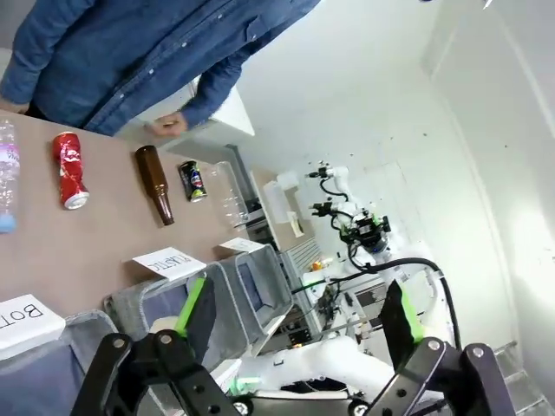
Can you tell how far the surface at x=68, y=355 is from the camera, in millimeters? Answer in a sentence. The surface at x=68, y=355 appears at a camera distance of 344 millimeters.
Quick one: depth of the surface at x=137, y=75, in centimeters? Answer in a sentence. From the lens, the surface at x=137, y=75 is about 50.7 centimeters away.
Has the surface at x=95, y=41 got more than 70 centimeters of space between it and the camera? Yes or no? no
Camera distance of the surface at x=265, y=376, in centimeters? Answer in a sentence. The surface at x=265, y=376 appears at a camera distance of 87.4 centimeters.
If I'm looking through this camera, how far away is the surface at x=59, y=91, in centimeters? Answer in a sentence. Relative to the camera, the surface at x=59, y=91 sits at a depth of 46.3 centimeters.
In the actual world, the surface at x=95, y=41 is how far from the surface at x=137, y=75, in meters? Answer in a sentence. The distance of the surface at x=95, y=41 from the surface at x=137, y=75 is about 0.116 meters.
